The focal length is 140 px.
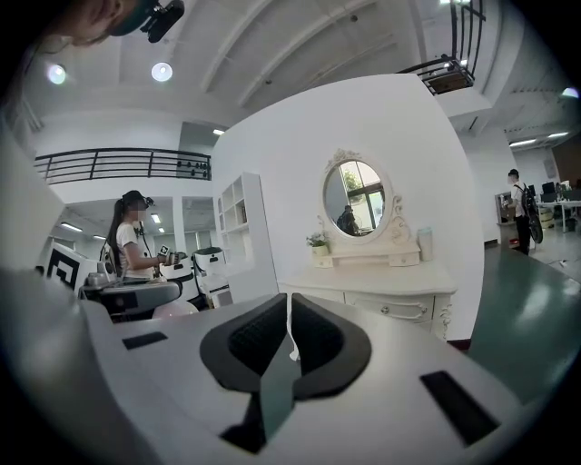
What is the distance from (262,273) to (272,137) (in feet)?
5.278

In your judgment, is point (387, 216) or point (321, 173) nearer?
point (387, 216)

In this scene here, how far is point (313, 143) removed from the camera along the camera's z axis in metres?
1.088

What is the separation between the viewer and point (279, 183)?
1.440m

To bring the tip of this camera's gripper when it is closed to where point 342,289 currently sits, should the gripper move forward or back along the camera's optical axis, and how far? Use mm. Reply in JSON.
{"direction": "forward", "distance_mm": 501}

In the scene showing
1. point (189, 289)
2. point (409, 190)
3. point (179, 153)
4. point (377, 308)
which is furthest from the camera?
point (179, 153)

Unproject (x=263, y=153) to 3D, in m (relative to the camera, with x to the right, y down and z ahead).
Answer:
(-0.358, -0.970, 1.598)

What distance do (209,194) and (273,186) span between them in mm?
2531

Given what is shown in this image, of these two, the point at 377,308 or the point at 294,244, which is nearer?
the point at 377,308

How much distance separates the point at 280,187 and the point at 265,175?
0.343m

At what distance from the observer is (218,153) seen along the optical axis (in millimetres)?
2788

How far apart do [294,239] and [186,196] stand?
118.70 inches

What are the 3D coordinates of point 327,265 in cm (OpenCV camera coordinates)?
(26.0, 26.7, 97.9)

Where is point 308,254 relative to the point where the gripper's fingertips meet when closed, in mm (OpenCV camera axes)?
(156, 179, 1139)

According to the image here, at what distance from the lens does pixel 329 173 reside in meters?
1.014

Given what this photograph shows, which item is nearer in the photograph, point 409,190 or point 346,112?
point 409,190

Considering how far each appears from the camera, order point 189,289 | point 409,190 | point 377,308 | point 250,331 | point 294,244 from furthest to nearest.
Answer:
point 189,289, point 294,244, point 409,190, point 377,308, point 250,331

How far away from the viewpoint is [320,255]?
1002 millimetres

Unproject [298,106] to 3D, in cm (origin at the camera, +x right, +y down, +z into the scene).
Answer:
(6.6, -128.8, 116.1)

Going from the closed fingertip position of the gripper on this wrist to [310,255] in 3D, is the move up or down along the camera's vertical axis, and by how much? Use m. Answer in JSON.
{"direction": "down", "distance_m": 0.185}

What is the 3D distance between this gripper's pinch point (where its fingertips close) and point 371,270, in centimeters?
81.6

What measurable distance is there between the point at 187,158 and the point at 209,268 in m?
3.115

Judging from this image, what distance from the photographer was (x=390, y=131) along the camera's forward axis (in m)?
0.678

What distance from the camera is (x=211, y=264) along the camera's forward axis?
2.238m

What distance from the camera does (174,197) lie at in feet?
8.337

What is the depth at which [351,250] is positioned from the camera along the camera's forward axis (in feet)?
3.156

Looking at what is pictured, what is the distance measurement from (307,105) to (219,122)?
4295 mm
